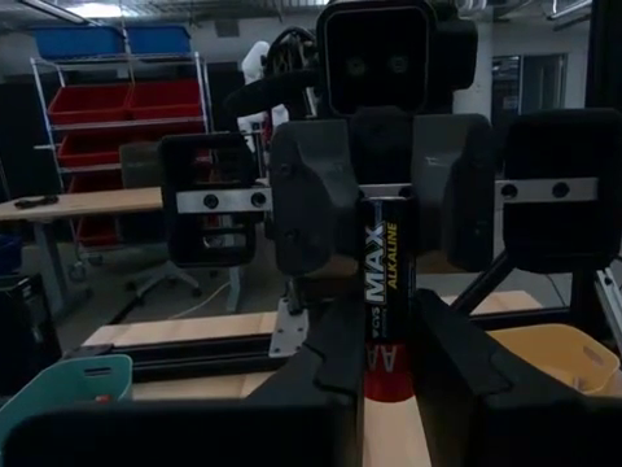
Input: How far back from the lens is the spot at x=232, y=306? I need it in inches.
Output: 106 in from the camera.
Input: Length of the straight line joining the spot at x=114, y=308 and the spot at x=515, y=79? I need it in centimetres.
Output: Estimated: 451 cm.
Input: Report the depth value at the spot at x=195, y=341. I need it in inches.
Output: That's 25 in.
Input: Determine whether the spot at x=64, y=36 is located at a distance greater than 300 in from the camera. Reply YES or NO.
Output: NO.
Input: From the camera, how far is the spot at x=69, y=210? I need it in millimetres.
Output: 2594 mm or so.
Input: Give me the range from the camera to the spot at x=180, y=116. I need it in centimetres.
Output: About 339 cm from the camera.
